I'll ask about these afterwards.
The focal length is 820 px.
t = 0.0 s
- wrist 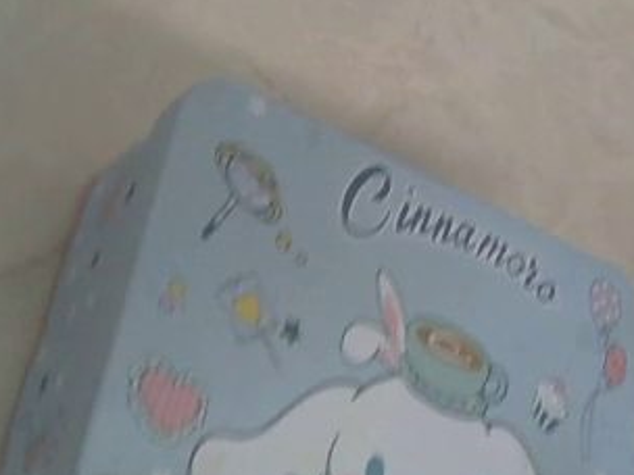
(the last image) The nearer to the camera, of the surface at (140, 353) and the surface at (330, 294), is the surface at (140, 353).
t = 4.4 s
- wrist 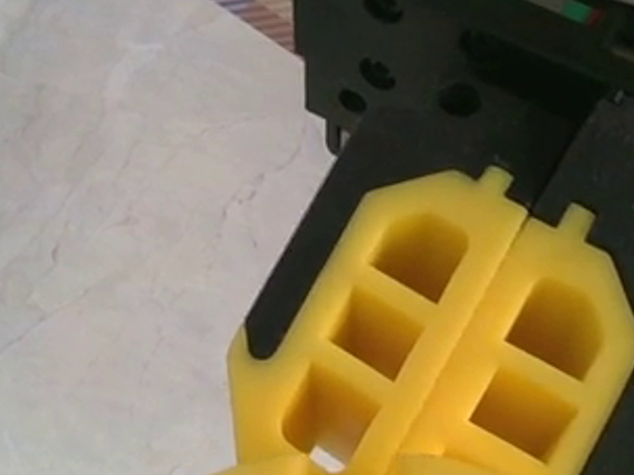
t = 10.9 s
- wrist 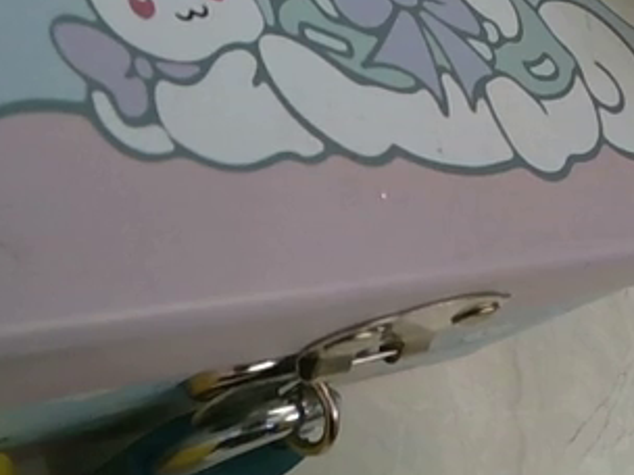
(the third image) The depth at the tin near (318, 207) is 0.06 m.
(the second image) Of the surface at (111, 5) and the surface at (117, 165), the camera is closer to the surface at (117, 165).
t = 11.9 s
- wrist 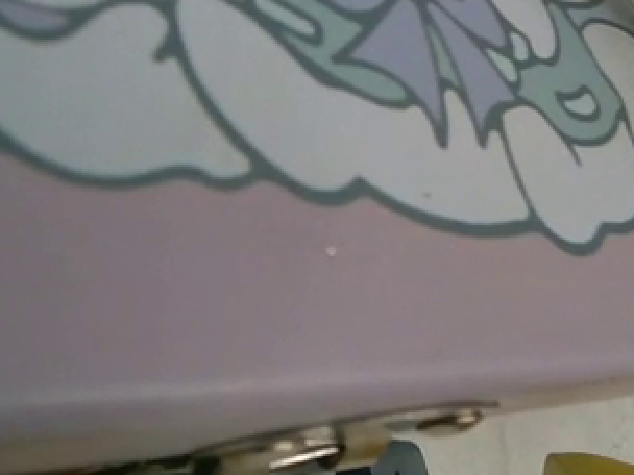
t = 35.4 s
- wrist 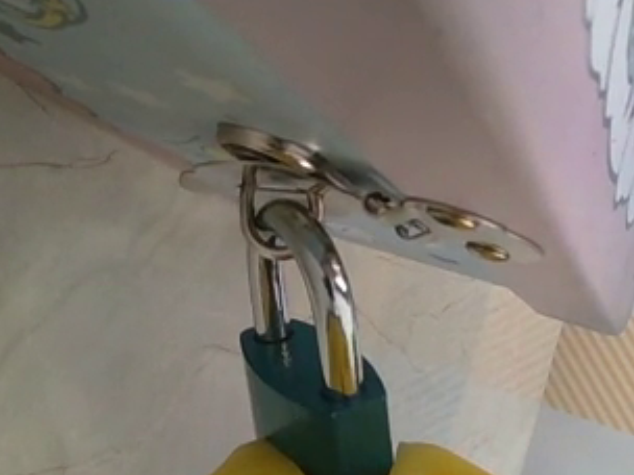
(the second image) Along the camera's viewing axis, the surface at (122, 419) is 0.37 m out.
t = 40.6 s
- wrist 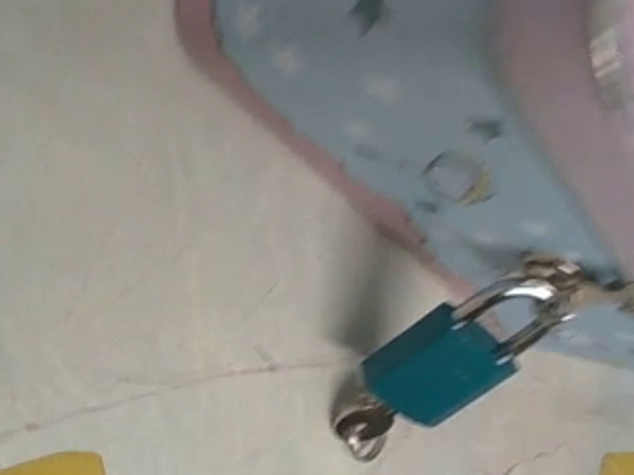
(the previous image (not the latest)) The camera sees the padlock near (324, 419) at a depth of 0.08 m.
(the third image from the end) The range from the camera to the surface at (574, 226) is 0.06 m.
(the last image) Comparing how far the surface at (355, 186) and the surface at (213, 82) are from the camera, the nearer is the surface at (213, 82).
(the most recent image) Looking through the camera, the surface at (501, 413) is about 0.25 m away.
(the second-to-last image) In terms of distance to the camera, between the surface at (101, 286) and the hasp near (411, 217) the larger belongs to the surface at (101, 286).
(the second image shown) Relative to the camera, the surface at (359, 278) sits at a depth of 0.10 m.
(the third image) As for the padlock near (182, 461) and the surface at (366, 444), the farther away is the surface at (366, 444).
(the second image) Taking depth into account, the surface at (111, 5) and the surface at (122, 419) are 0.32 m apart.
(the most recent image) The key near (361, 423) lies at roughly 0.19 m from the camera.
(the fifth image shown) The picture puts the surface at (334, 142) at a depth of 0.08 m.
